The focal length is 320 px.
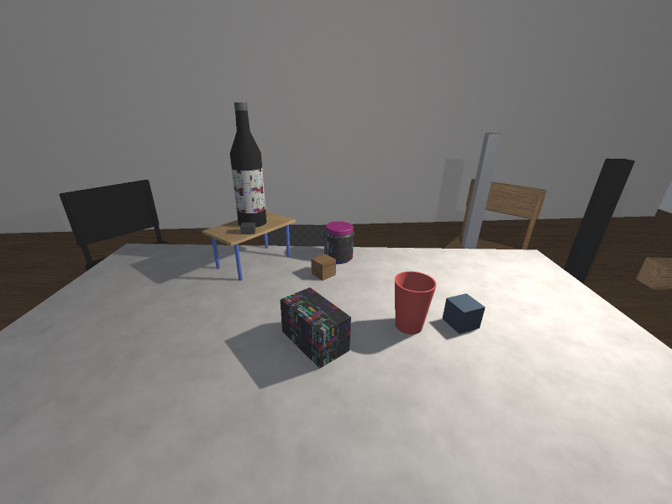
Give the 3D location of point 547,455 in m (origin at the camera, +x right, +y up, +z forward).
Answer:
(0.284, -0.274, 0.424)

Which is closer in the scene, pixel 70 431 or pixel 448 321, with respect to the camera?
pixel 70 431

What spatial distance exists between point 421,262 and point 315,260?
0.322 m

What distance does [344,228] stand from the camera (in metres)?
0.883

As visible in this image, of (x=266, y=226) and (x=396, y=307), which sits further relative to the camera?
(x=266, y=226)

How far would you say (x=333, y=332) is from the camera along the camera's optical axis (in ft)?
1.774

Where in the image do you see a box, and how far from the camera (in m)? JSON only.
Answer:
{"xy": [316, 326], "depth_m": 0.534}

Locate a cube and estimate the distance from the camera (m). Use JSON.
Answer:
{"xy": [323, 266], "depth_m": 0.807}

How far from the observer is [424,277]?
0.644 m

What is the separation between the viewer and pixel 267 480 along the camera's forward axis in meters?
0.390

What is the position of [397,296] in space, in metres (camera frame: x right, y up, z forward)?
(0.121, -0.088, 0.616)

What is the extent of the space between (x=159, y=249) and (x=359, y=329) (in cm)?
69.6

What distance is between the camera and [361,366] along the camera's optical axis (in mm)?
560

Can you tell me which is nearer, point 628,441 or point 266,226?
point 628,441

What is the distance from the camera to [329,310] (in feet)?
1.886

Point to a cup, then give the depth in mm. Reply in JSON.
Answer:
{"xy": [412, 301], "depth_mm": 595}

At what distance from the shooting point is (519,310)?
2.367 feet

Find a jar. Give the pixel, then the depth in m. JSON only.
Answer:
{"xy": [338, 241], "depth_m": 0.873}

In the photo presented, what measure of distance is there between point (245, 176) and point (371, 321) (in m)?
0.461

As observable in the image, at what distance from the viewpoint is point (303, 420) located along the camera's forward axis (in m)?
0.464

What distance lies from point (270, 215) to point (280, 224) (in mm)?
85
